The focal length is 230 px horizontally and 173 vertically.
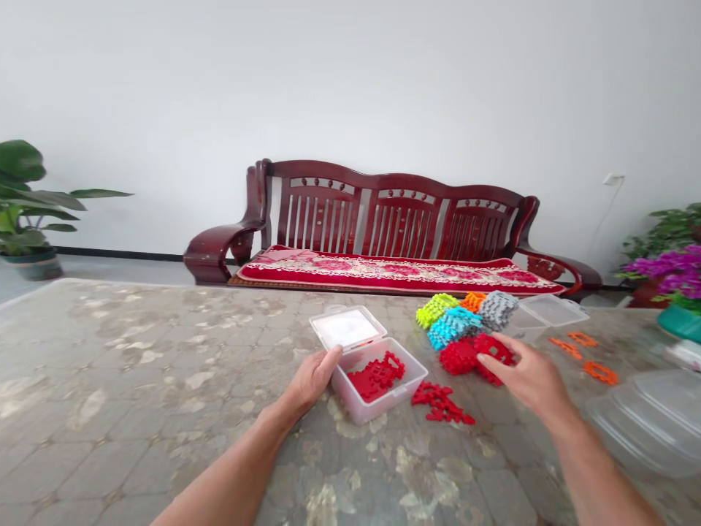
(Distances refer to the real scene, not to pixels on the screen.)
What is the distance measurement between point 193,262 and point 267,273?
0.824 ft

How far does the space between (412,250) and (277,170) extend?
38.12 inches

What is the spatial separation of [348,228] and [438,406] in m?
1.183

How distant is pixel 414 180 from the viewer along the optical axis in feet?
4.302

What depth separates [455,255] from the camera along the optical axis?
147.5 cm

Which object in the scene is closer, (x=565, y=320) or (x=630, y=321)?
(x=565, y=320)

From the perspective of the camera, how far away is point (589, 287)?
1026 millimetres

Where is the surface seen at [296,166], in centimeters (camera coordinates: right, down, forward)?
(-28.2, -68.5, 125.0)

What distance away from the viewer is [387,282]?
100.5 centimetres

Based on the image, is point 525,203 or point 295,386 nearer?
point 295,386

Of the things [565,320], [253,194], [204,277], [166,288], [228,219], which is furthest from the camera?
[228,219]

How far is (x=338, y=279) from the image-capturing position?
996 millimetres

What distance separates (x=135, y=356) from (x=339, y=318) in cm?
35.8

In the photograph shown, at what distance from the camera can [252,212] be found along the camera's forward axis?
1.301 meters

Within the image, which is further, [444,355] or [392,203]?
[392,203]

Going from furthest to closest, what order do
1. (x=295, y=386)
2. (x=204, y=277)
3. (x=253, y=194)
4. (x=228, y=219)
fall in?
(x=228, y=219)
(x=253, y=194)
(x=204, y=277)
(x=295, y=386)

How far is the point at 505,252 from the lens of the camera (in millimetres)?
1490

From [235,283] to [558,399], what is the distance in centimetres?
98.4

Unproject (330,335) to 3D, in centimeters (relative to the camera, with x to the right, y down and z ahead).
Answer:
(-3.3, 16.8, 41.4)

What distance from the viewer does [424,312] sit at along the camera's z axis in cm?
55.6

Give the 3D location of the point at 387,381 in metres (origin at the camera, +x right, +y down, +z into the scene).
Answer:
(0.064, 0.265, 0.387)

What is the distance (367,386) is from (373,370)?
0.044m

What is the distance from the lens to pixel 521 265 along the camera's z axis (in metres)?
1.401
